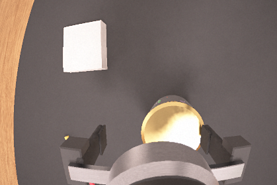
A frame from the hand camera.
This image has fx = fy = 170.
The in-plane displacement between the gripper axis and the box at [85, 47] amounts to 4.5 inches left and 4.0 inches up.
